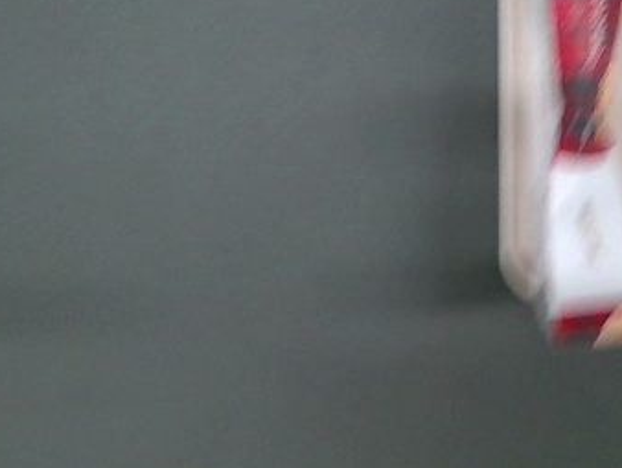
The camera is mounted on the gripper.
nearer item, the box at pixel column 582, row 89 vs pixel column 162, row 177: the box at pixel column 582, row 89
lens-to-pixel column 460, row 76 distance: 36.1 cm
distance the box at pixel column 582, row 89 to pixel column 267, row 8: 16.6 cm
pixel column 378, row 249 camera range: 39.8 cm
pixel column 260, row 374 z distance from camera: 42.8 cm
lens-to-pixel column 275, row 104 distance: 38.3 cm
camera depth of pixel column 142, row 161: 40.5 cm
